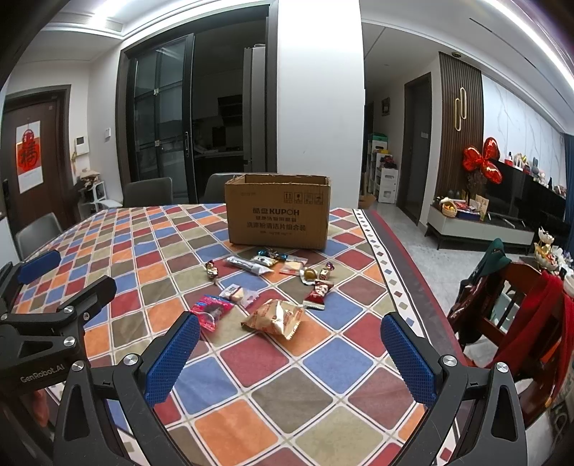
The point at (304, 223) has a depth from the camera of forty-eight centimetres.
When the point at (342, 304) and the point at (347, 199) are compared by distance to the camera, the closer is the point at (342, 304).
Along the camera's viewing axis, the point at (316, 305) is thirty-four centimetres out.
In the real scene, the point at (118, 254) and the point at (430, 98) are separated by three hundred eighteen centimetres, point to point.
The estimated distance from the point at (145, 338) to the point at (342, 304) is thirty-two centimetres.
The z-distance from the camera to the point at (145, 338) is twenty-six centimetres.
The camera is separated from the point at (118, 254) by forty-eight centimetres.
